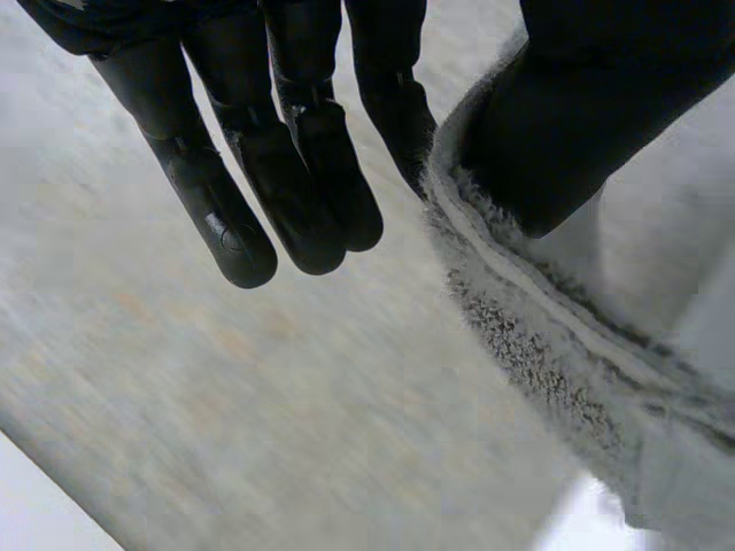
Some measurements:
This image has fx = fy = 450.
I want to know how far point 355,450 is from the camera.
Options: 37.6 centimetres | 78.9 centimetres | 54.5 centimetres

54.5 centimetres

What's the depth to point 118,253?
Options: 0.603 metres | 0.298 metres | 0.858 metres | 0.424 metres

0.603 metres

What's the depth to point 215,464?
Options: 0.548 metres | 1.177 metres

0.548 metres

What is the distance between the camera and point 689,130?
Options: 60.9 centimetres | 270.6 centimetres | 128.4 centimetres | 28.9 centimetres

60.9 centimetres

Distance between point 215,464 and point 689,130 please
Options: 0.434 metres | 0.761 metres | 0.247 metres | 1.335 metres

0.761 metres

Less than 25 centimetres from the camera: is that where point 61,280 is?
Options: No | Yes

No

